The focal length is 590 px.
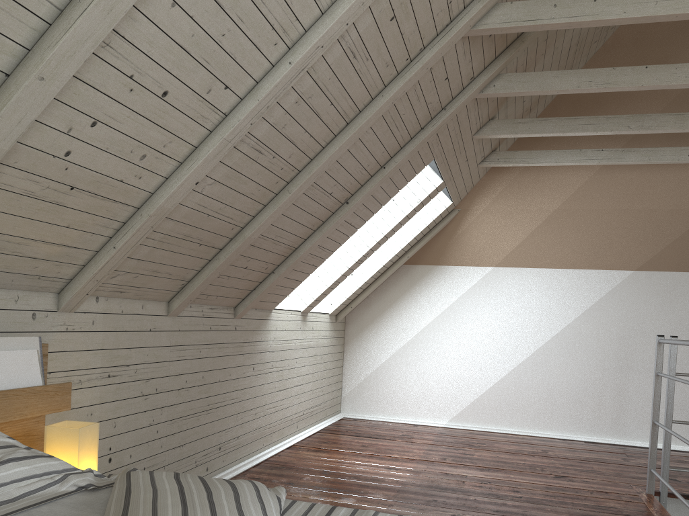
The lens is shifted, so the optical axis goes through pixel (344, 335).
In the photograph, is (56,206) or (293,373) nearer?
(56,206)

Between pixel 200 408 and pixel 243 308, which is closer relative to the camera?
pixel 200 408

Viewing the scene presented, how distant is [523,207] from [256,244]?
2.52 metres

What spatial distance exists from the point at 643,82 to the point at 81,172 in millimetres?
2292

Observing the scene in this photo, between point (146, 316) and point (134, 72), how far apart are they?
3.62 ft

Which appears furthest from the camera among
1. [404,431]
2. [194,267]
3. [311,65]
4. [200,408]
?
[404,431]

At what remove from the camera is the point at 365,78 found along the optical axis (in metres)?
1.98

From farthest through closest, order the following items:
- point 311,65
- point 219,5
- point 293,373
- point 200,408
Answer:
point 293,373 → point 200,408 → point 311,65 → point 219,5

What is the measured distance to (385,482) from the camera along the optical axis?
3011 millimetres

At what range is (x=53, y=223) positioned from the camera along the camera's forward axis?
1511 mm

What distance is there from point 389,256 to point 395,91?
7.46 ft

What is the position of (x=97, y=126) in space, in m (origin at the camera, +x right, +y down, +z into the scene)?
(-0.56, -0.47, 1.34)

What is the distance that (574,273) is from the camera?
177 inches

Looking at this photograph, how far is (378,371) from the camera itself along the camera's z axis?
16.1 ft

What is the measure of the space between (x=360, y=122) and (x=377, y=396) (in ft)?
10.00

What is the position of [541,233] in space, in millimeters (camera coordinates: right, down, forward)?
(1457, -751, 4379)

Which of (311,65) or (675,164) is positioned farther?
(675,164)

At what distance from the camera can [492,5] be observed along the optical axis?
208cm

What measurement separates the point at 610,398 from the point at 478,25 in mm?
3194

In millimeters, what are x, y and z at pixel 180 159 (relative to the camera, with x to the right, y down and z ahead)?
(-458, -491, 1654)

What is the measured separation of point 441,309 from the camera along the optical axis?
476 centimetres

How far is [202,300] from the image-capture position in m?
2.59

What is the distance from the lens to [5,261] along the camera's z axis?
1505 mm
